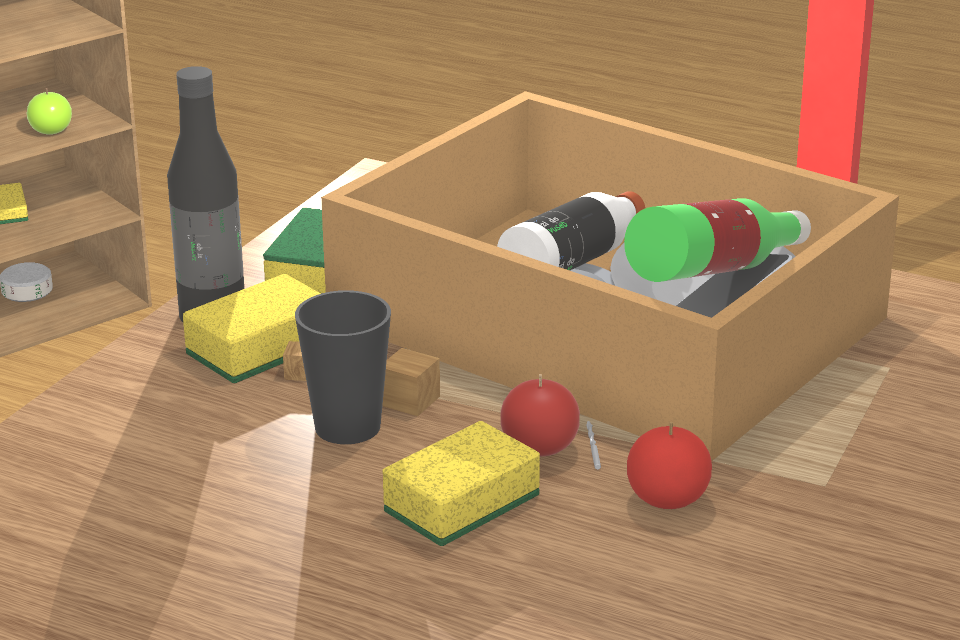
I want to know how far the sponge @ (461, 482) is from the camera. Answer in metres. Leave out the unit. 1.5
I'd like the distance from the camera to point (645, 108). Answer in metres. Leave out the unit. 4.2
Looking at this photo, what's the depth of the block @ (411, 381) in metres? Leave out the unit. 1.7
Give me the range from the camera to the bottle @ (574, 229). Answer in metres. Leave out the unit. 1.8
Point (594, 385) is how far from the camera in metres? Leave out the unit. 1.7
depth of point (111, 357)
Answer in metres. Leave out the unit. 1.8
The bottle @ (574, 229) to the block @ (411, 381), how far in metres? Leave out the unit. 0.2
